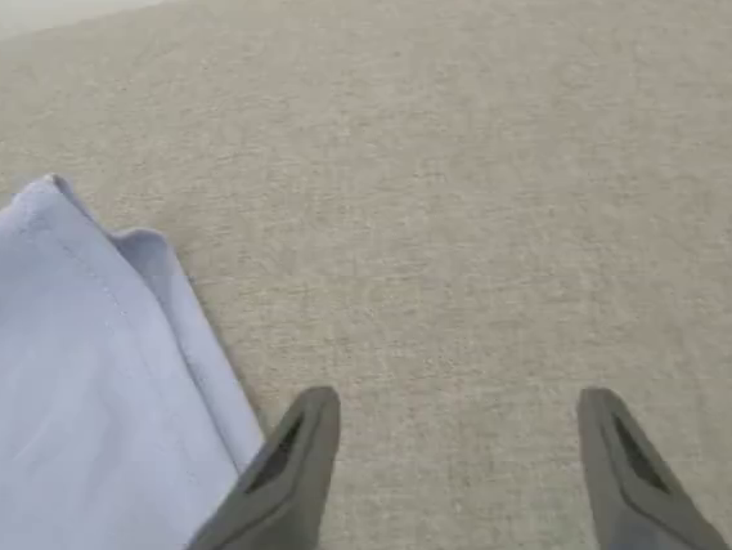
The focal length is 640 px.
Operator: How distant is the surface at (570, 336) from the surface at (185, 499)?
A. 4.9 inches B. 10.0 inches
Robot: A
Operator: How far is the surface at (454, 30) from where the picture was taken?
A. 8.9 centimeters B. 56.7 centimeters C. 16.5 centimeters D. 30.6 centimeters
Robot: D
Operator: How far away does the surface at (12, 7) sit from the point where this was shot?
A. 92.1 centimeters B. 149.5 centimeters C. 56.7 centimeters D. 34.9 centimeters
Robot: C
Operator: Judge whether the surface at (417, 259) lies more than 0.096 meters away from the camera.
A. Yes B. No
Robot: A
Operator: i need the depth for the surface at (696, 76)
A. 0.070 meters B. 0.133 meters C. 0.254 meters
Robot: C
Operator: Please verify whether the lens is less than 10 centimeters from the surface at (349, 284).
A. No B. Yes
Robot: A
